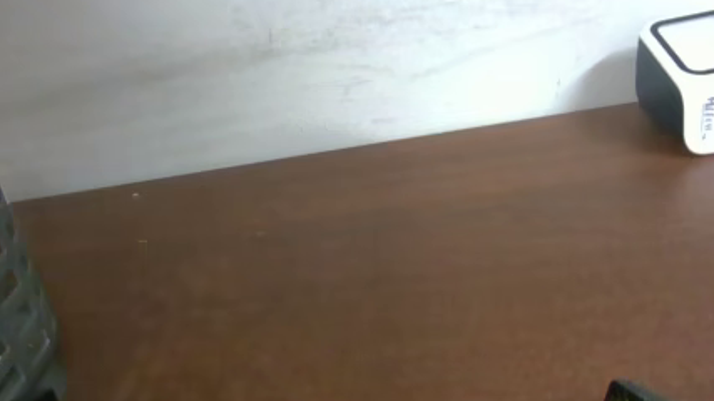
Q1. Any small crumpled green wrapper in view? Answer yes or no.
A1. No

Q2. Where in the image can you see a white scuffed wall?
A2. [300, 37]

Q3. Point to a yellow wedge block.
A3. Not found

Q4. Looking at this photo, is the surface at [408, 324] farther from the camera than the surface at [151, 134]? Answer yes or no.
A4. No

